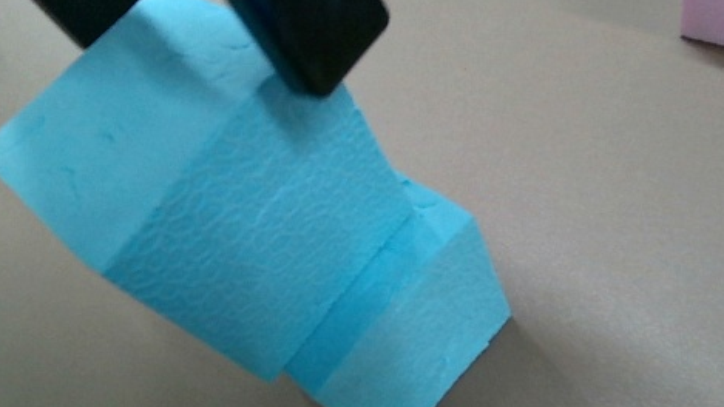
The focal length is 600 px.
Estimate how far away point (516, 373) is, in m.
0.190
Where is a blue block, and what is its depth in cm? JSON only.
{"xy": [227, 198], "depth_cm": 11.3}
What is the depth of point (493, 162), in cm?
23.9
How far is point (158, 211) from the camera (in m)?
0.104
